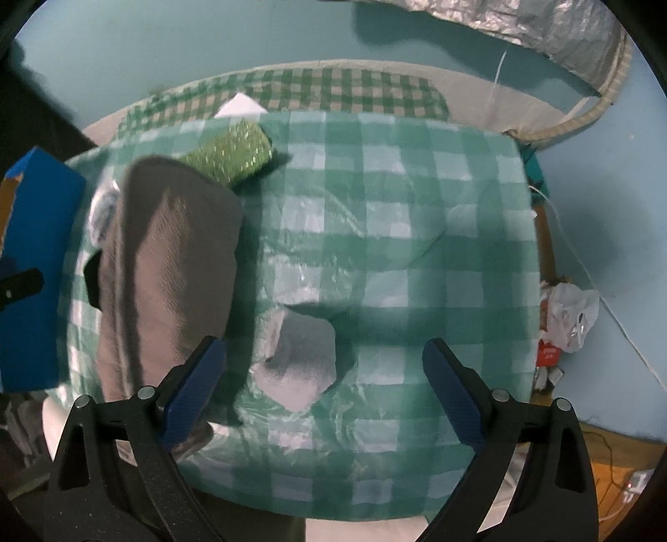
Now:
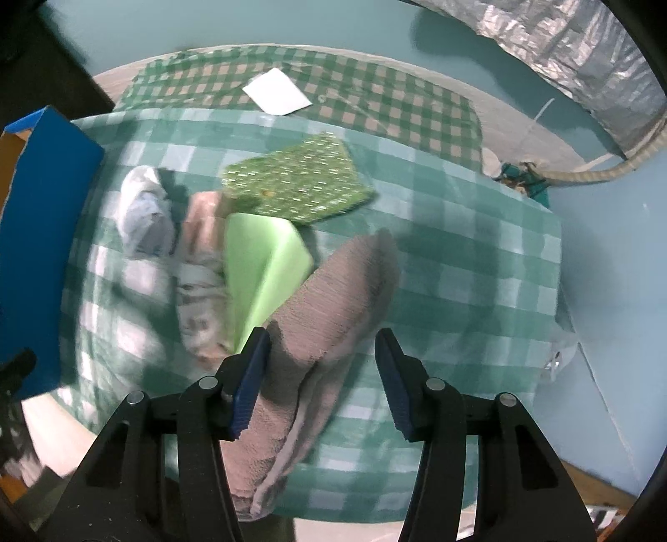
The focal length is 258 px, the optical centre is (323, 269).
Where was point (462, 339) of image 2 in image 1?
[409, 278]
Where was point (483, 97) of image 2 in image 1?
[442, 74]
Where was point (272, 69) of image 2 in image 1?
[237, 95]
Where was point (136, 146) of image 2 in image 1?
[108, 170]
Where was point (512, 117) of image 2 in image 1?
[476, 87]
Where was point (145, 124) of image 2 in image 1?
[114, 152]
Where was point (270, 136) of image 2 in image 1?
[202, 136]
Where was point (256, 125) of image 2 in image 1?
[192, 131]
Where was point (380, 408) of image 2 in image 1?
hidden
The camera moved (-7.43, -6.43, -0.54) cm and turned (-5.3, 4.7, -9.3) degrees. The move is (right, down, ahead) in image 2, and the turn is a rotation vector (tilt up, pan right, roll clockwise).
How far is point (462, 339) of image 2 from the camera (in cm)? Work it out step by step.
Same point in image 1: (409, 278)
Lens distortion: too large to triangulate
Depth ~ 20.1 cm
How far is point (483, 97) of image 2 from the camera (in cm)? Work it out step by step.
Same point in image 1: (442, 74)
Lens distortion: too large to triangulate
Depth ~ 55.9 cm
